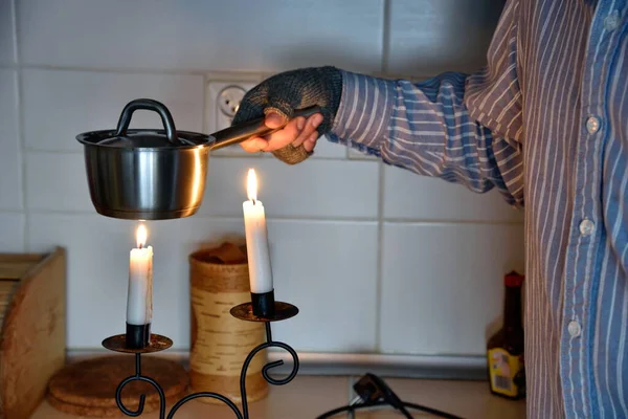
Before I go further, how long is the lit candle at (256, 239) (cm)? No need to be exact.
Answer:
around 14 cm
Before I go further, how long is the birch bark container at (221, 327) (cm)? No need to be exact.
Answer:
around 24 cm
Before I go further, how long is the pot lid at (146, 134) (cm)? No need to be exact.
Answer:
around 15 cm
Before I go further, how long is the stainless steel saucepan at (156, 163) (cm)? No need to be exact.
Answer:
around 26 cm
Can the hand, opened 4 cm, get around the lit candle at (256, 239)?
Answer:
yes
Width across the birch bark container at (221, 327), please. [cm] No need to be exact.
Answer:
around 11 cm
